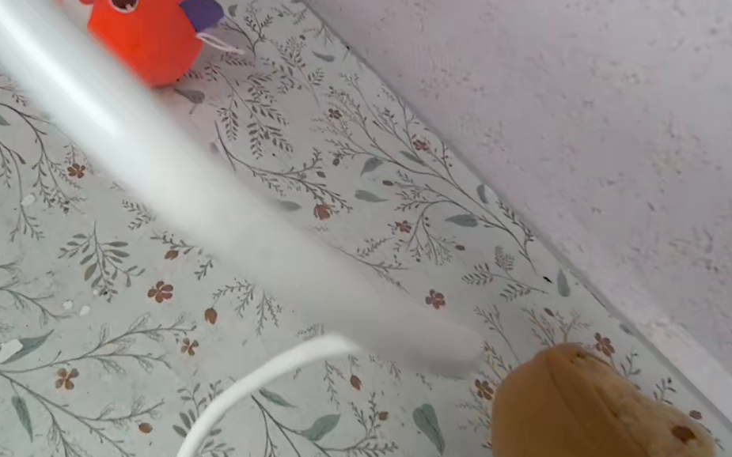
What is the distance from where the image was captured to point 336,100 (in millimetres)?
557

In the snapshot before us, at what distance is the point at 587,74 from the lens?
47.0cm

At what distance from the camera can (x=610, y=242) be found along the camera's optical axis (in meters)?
0.506

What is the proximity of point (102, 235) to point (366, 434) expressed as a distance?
9.17 inches

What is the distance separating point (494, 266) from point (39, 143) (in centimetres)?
39.6

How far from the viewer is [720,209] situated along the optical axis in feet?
1.426

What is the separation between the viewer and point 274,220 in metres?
0.081

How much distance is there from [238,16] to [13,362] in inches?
16.85

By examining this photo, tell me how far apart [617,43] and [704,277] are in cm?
19.1

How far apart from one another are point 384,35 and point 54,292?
0.434m

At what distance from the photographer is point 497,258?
1.588ft

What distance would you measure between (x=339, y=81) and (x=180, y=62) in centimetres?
18.0

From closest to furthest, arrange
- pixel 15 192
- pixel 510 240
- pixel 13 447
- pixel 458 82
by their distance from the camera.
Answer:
pixel 13 447
pixel 15 192
pixel 510 240
pixel 458 82

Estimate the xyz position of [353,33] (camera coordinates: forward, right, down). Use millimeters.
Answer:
(647, -19, -222)

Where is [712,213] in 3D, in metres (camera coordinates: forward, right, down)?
(0.438, 0.267, -0.011)

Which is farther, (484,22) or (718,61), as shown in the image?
(484,22)

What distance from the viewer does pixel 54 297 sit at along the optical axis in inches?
13.44

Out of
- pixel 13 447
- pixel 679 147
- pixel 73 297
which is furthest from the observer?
pixel 679 147

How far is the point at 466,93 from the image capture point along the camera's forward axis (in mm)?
561

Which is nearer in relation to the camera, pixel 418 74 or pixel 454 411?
pixel 454 411

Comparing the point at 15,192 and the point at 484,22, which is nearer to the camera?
the point at 15,192

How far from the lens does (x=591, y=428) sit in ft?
0.974

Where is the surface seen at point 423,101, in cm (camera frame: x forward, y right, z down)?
(60.2, 6.1, -13.3)
